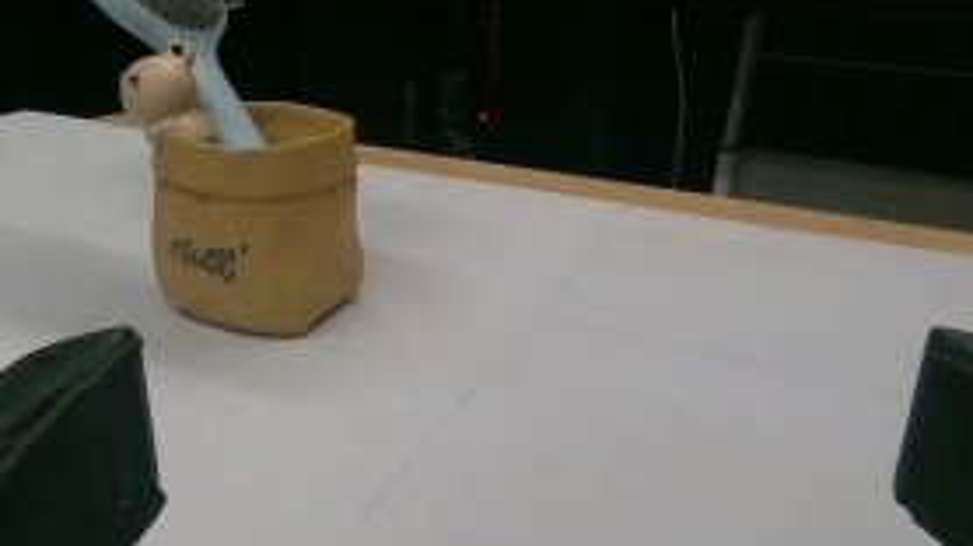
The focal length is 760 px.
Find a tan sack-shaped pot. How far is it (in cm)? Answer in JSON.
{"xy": [257, 253], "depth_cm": 28.1}
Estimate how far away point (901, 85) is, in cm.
146.7
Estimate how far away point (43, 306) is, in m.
0.325
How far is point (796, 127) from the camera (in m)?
1.584
